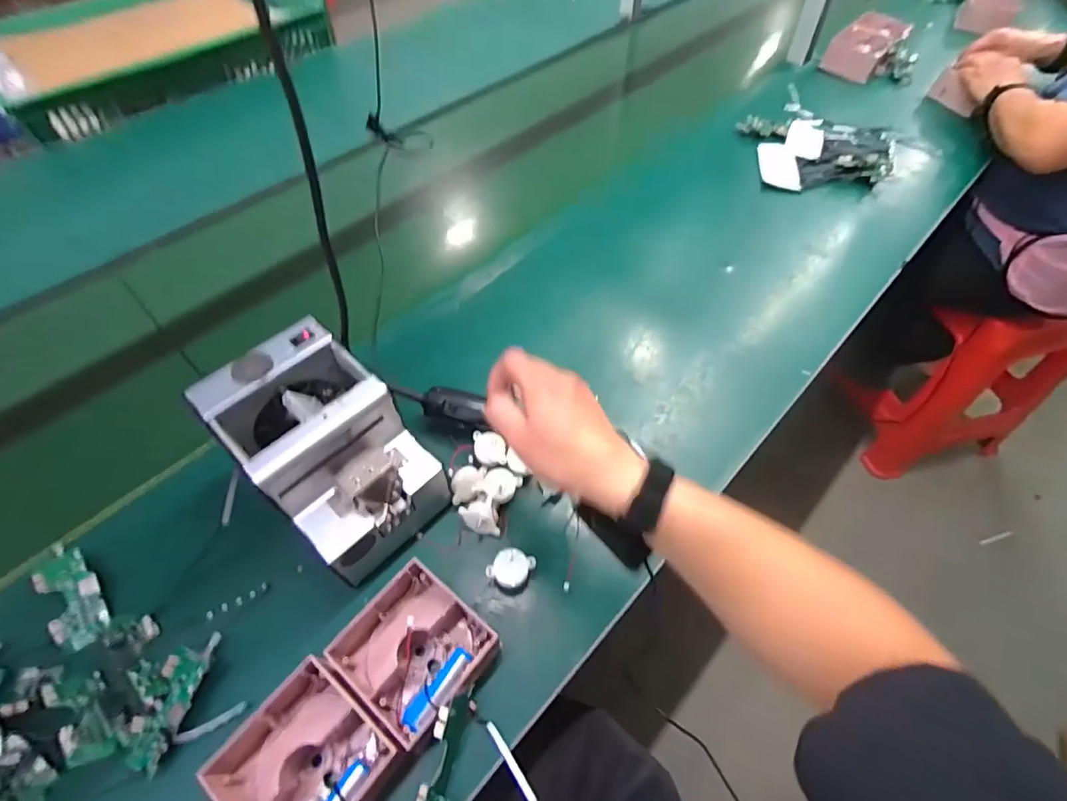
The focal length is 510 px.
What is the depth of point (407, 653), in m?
0.404
